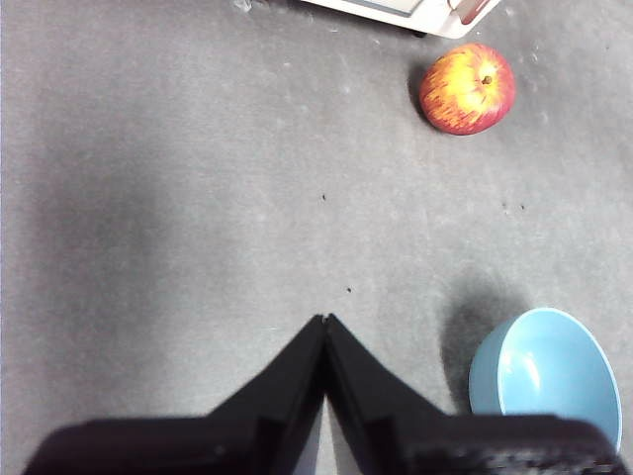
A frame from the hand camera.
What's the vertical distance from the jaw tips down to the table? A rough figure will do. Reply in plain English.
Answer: To bring its tips level with the table, the hand must descend 17 cm.
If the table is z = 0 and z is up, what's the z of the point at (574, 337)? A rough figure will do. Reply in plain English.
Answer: Relative to the table, the height of the point at (574, 337) is 5 cm.
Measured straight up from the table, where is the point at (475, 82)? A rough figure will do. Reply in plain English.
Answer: The point at (475, 82) is 6 cm above the table.
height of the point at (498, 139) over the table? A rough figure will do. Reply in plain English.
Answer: The point at (498, 139) is 0 cm above the table.
